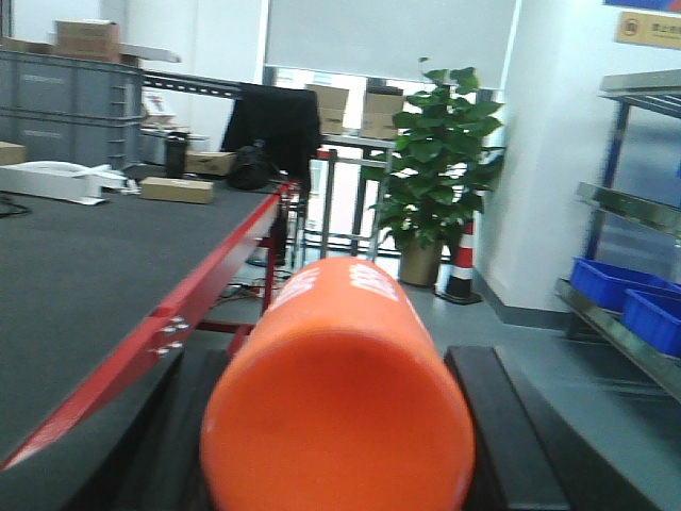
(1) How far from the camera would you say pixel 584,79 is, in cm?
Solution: 292.3 centimetres
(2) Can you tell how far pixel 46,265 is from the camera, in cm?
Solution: 102.7 centimetres
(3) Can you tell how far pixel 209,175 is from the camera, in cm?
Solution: 236.3 centimetres
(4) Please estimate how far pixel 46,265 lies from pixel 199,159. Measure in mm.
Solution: 1345 millimetres
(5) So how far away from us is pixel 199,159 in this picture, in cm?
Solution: 231.6 centimetres
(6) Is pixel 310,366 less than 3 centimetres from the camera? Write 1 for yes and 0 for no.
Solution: 0
